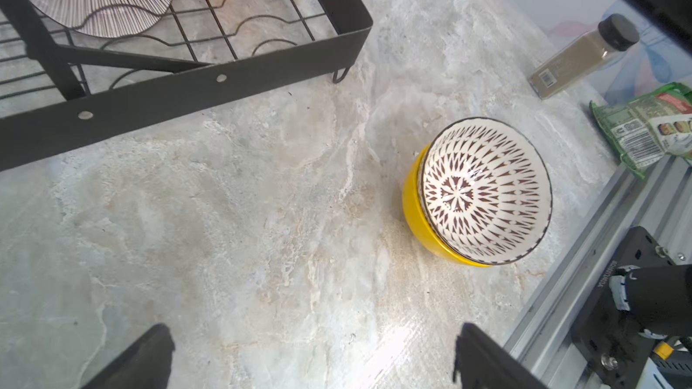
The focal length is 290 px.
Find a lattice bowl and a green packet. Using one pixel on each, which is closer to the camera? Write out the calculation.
Lattice bowl: at (477, 192), depth: about 28.7 cm
Green packet: at (652, 126), depth: about 40.3 cm
Comparison: 28.7 < 40.3
Closer to the camera: lattice bowl
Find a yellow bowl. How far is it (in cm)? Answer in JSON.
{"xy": [430, 239], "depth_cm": 24.5}
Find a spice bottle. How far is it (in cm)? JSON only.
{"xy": [599, 46], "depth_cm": 35.7}
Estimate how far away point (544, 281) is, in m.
0.322
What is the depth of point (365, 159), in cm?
31.6
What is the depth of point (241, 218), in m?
0.261
